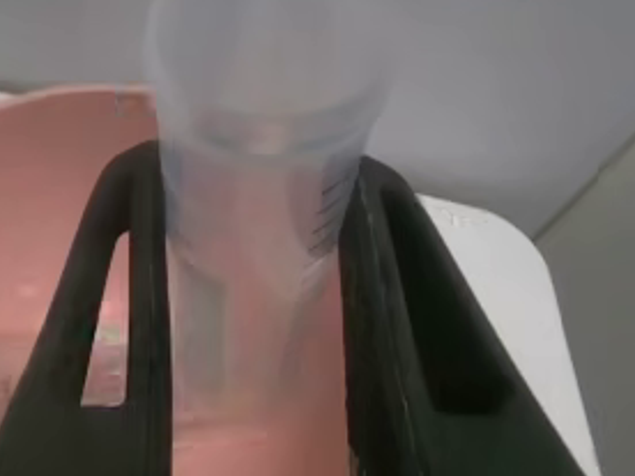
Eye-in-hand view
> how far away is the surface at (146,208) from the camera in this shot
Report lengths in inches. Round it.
Approximately 4in.
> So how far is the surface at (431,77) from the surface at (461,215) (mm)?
Approximately 82mm.
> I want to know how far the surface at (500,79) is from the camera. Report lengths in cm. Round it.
Approximately 31cm.
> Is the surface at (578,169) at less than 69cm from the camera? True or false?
True.
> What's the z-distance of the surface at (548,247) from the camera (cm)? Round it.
Approximately 39cm.
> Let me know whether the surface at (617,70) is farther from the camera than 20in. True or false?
False.
